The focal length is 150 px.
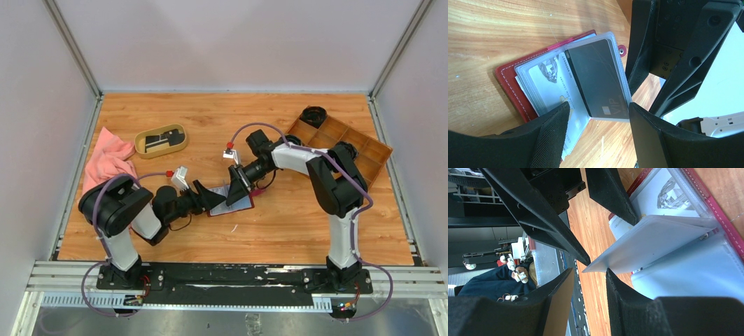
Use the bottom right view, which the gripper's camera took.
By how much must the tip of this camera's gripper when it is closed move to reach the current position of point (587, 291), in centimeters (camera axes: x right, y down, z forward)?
(-0.8, 5.8, 14.5)

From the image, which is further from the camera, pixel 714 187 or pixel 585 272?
pixel 585 272

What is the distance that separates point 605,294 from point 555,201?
0.155m

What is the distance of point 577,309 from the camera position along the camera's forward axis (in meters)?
0.349

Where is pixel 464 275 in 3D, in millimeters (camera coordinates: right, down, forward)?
(-2592, 479, 2962)

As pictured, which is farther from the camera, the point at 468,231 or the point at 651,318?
the point at 468,231

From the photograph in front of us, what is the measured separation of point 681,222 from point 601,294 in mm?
191

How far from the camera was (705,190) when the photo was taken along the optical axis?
106 mm

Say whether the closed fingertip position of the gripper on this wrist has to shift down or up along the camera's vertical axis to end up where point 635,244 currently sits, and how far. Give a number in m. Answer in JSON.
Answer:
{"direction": "up", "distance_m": 0.024}

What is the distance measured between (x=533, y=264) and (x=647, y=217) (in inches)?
41.27

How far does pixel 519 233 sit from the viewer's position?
4.047 meters

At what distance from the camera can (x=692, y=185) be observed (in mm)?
107

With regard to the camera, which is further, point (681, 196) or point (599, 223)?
point (599, 223)

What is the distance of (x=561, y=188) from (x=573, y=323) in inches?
12.93

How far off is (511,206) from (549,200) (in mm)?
42

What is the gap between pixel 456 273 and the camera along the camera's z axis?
292.9 centimetres

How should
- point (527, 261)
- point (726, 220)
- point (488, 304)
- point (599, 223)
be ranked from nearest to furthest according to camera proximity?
point (488, 304) < point (726, 220) < point (599, 223) < point (527, 261)

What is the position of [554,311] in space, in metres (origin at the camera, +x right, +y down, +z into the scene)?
(-0.021, 0.032, 0.079)

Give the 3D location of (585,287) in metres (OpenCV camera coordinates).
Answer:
(-0.017, 0.072, 0.299)

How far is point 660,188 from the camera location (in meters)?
0.124

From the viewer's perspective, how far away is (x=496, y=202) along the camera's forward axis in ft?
14.596

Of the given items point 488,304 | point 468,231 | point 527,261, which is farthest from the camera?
point 468,231

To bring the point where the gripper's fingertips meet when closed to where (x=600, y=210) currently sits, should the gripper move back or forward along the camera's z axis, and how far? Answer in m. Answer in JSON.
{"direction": "forward", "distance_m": 0.077}

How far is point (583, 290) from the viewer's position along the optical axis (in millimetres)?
312

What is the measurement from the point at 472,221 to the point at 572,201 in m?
4.388

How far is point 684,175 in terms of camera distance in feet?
0.365

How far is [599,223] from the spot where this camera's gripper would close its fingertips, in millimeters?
103
